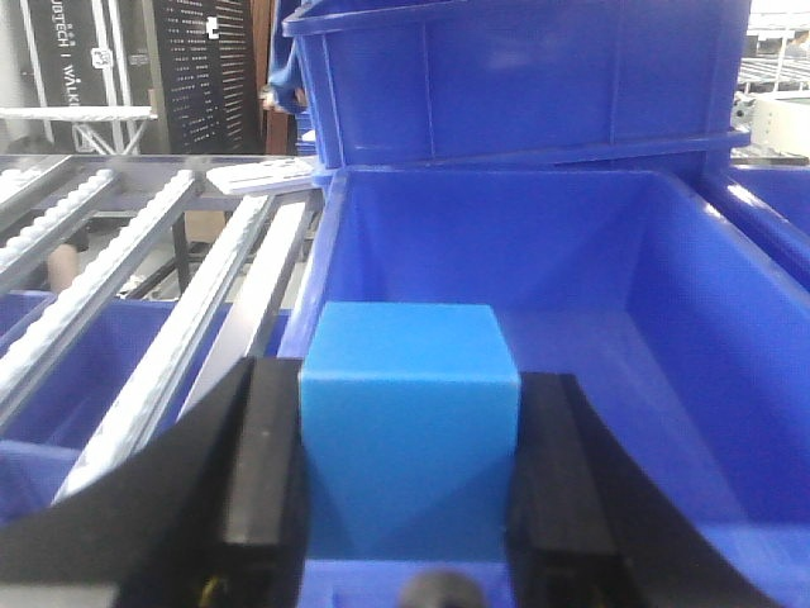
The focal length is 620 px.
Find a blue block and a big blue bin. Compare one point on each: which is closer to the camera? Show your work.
Blue block: at (411, 385), depth ≈ 9.8 cm
Big blue bin: at (620, 284), depth ≈ 70.5 cm
Compare the depths: 9.8 < 70.5
Answer: blue block
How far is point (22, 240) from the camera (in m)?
0.891
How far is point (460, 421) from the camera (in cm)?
10.0
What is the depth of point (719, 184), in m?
0.636
